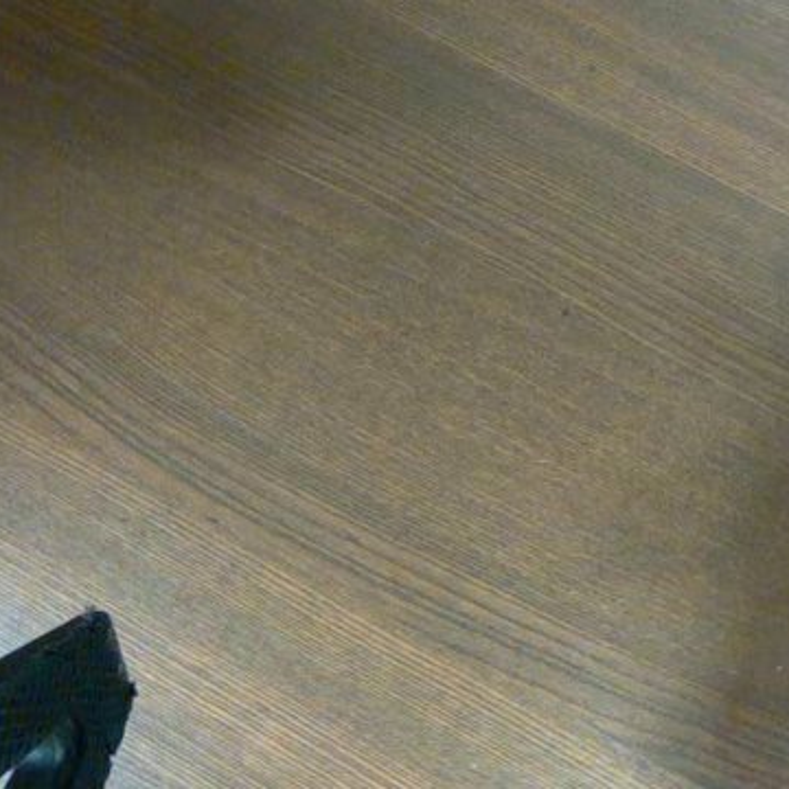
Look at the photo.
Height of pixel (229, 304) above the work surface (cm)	0
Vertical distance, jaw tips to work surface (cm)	23
